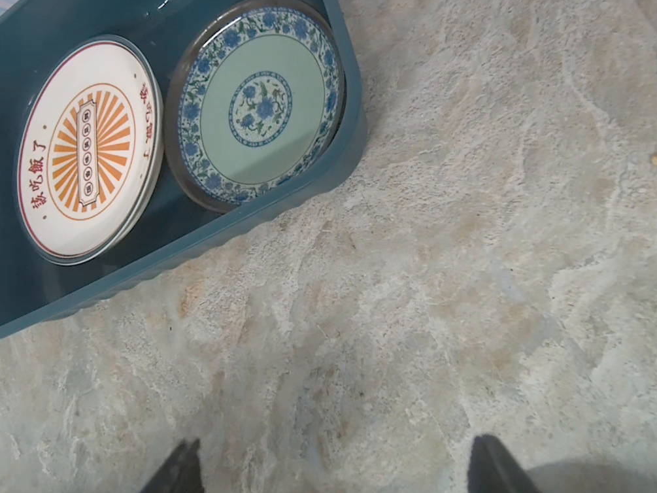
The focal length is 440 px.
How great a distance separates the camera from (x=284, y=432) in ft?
1.009

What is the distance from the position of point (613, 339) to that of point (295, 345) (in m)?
0.191

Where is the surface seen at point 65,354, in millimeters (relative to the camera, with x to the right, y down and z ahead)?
(-231, 88, 390)

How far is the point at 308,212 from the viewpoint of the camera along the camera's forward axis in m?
0.317

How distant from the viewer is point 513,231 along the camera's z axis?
266 mm

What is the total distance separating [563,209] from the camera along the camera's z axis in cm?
25.7

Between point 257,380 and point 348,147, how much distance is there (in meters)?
0.173

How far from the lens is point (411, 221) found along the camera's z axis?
28.9 cm

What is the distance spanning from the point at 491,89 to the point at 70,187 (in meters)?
0.341

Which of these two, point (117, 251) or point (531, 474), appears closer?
point (531, 474)

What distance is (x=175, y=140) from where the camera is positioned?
1.088 feet

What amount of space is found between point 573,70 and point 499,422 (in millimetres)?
199

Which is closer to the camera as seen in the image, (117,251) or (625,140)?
(625,140)

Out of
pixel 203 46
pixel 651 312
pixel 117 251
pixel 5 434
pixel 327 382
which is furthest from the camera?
pixel 5 434

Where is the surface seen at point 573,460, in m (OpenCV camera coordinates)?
(0.132, 0.107, 0.245)

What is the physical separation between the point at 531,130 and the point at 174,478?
262 mm

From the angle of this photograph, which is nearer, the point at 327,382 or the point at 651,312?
the point at 651,312

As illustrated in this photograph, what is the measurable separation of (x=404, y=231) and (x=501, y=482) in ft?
0.707

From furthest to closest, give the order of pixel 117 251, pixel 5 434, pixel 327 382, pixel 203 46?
pixel 5 434 > pixel 117 251 > pixel 203 46 > pixel 327 382

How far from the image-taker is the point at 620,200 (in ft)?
0.809

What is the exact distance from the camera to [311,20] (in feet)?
0.965

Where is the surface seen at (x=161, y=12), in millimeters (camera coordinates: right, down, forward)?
(-148, -195, 375)

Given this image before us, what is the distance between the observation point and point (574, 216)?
25.4 centimetres
